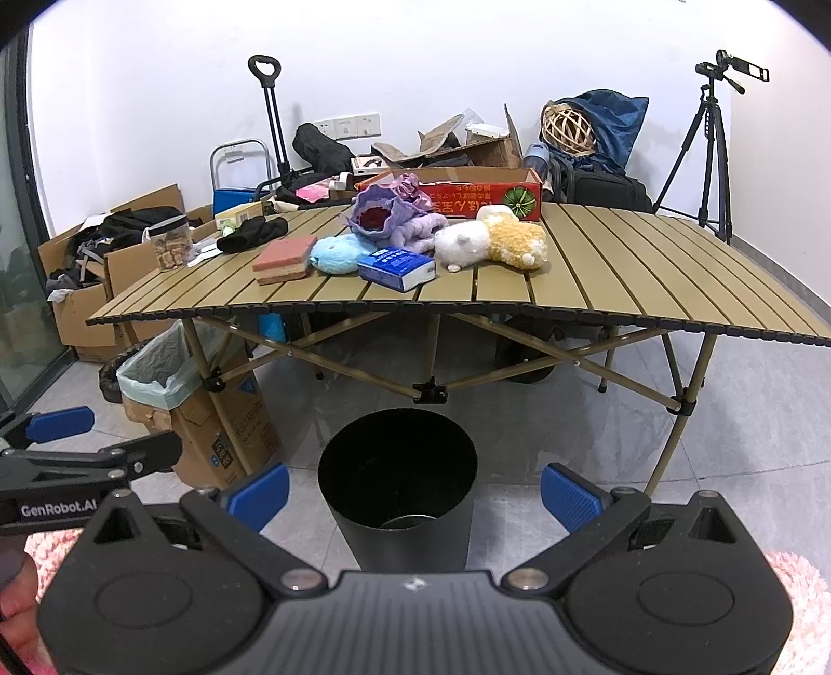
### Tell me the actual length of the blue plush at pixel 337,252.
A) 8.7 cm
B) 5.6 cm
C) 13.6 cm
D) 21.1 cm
A

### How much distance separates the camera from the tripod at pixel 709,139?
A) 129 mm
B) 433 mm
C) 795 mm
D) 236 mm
C

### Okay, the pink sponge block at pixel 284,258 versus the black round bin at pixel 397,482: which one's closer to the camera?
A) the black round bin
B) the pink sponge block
B

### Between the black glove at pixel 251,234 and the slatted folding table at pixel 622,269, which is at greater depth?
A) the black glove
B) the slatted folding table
A

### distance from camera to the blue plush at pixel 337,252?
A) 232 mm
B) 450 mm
B

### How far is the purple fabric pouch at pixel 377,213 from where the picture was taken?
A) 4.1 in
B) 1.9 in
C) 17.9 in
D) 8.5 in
C

